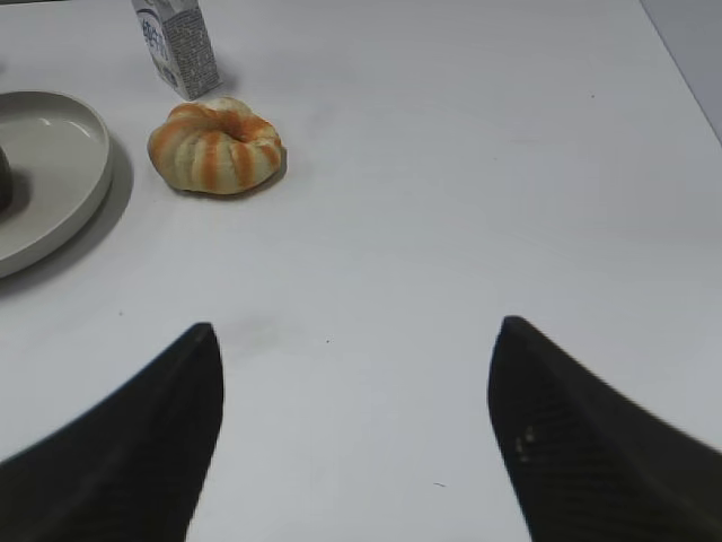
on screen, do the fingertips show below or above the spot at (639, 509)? Above.
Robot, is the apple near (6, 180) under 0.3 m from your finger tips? No.
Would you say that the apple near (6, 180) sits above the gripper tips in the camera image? Yes.
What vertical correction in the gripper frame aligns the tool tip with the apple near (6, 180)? 0.058 m down.
